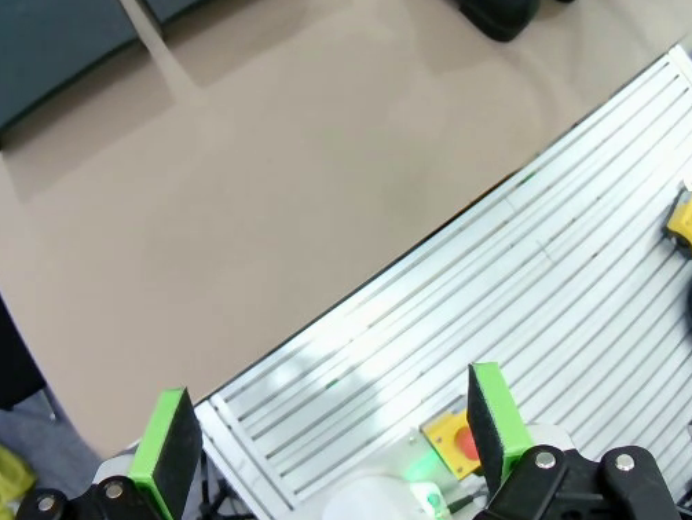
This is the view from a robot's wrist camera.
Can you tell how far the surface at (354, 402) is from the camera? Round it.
25 in.

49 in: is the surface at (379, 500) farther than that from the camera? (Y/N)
N.

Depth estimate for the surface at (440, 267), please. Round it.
26 in.

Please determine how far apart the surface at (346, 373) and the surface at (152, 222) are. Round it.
12 in.

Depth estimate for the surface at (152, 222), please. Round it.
20 in.

